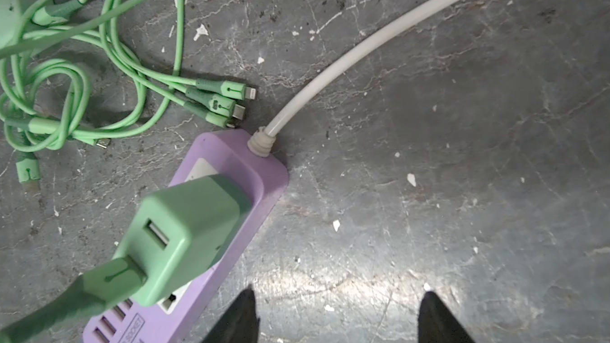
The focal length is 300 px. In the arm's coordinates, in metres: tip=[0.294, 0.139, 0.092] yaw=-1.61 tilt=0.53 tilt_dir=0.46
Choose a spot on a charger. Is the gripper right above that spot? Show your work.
Charger: pixel (186, 239)
Where the gripper would land: (373, 223)
Gap right in the picture ~ -0.059 m
Gap up in the picture ~ 0.012 m (as if seen from straight overhead; perspective puts the point's pixel below the landing spot)
Picture right, in the arm's axes = (cos(yaw), sin(yaw)) = (cos(-1.61), sin(-1.61)) = (-0.039, -0.999)
Picture up, in the arm's axes = (-sin(yaw), cos(yaw)) = (0.999, -0.039)
Move = gap right * picture right + gap up * picture up = -0.059 * (-0.039, -0.999) + 0.012 * (0.999, -0.039) = (0.014, 0.058) m
Goal = tip + move = (0.294, 0.139) + (0.014, 0.058) = (0.308, 0.197) m
Length of the move = sqrt(0.014**2 + 0.058**2) = 0.060 m
Lined up (within 0.02 m)? 0.060 >= 0.02, so no
